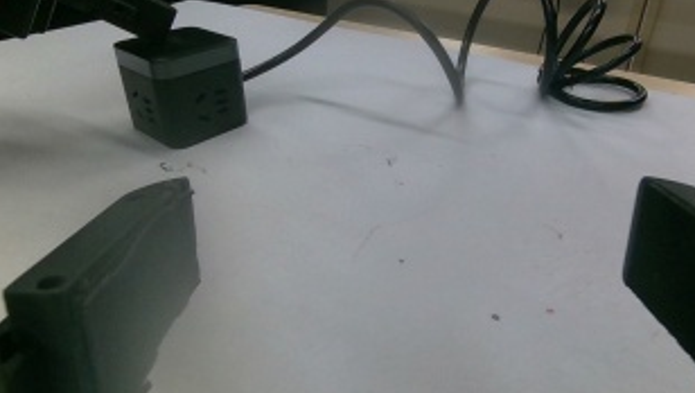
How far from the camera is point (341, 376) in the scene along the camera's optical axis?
0.552ft

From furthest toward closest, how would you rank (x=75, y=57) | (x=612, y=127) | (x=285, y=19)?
(x=285, y=19), (x=75, y=57), (x=612, y=127)

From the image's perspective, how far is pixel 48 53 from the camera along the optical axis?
471mm

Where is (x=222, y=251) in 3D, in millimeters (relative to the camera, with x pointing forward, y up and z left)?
(223, -24, 55)

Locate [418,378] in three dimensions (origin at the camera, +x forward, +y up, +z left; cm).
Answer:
(16.7, -6.0, -2.4)

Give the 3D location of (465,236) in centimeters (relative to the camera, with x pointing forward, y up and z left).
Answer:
(22.8, -1.8, -5.5)

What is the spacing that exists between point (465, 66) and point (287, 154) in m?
0.179

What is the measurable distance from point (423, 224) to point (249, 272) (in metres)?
0.084

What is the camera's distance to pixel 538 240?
22.3 centimetres

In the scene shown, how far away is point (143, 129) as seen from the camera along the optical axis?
0.319 metres

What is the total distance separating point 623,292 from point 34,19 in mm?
348

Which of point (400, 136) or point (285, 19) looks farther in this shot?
point (285, 19)

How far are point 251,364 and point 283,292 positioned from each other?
3.5 cm

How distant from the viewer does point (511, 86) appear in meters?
0.382

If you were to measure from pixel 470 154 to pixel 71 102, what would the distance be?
0.963 feet

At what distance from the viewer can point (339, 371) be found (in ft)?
0.557

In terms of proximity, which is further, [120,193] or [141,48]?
[141,48]

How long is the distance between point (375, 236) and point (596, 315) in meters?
0.097

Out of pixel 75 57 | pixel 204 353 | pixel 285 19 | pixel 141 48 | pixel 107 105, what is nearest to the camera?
pixel 204 353

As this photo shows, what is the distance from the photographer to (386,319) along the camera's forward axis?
0.616 feet

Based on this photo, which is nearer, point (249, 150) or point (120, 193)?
point (120, 193)

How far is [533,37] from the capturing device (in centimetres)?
144.3

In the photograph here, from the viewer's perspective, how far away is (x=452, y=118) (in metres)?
0.334
